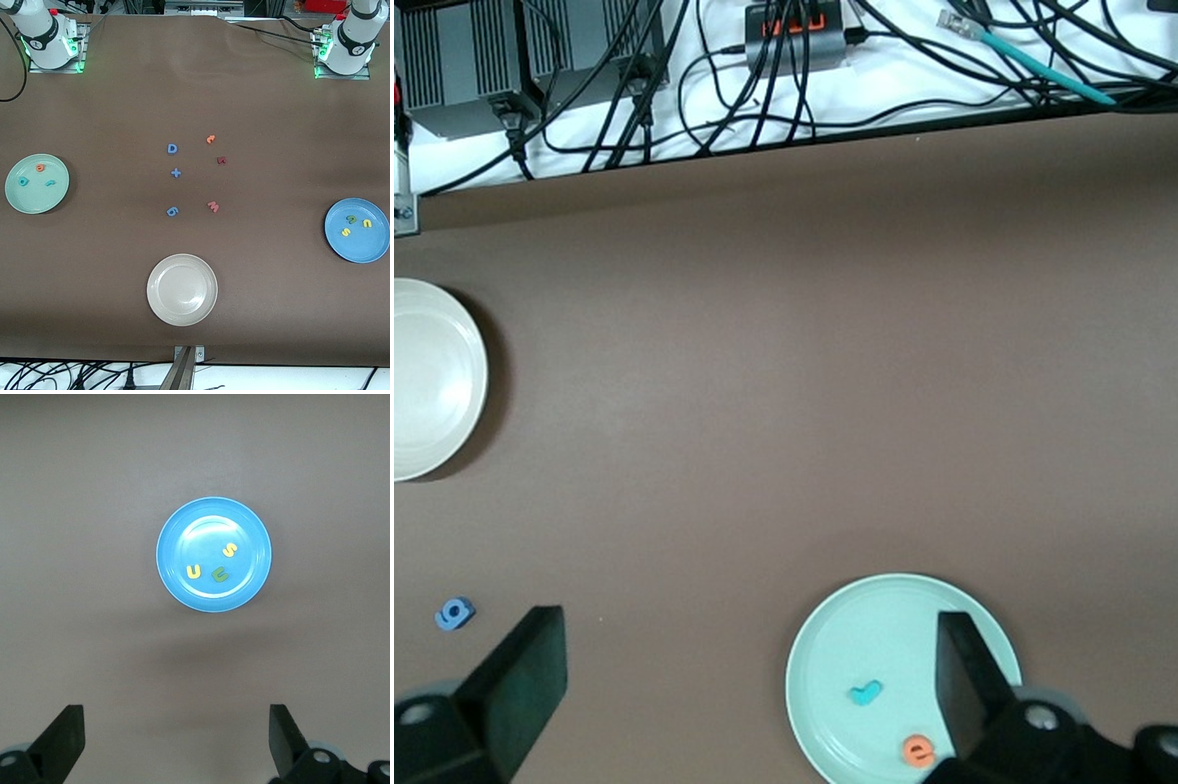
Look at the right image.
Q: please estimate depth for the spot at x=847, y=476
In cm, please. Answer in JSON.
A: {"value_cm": 57.0}
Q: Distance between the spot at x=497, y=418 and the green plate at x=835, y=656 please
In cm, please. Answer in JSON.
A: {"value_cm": 39.2}
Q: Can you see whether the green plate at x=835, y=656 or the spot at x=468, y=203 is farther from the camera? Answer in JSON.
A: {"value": "spot at x=468, y=203"}
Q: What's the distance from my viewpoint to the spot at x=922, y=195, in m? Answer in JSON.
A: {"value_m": 0.579}
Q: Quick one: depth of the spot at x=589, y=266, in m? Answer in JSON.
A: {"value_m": 0.620}
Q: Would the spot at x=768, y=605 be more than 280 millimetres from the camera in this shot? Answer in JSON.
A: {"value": true}
